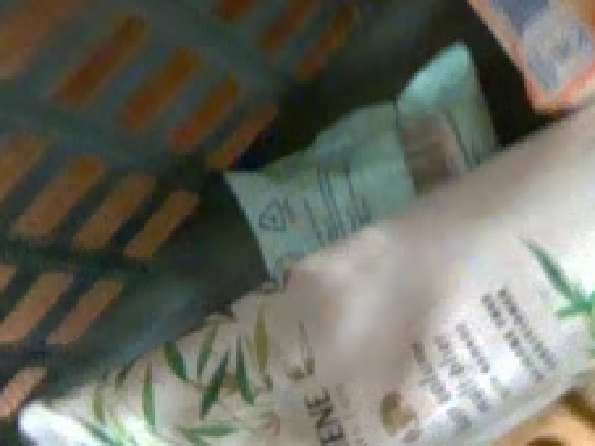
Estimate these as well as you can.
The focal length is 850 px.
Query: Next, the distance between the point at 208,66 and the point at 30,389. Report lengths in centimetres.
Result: 11.9 cm
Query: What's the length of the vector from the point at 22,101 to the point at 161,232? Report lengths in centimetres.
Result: 8.1 cm
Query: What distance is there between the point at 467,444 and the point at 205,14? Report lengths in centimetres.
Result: 11.4 cm
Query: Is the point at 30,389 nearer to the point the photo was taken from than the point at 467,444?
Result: No
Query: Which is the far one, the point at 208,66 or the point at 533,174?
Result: The point at 208,66
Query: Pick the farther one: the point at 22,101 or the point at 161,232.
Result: The point at 161,232
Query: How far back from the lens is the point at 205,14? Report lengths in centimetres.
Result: 20.0 cm
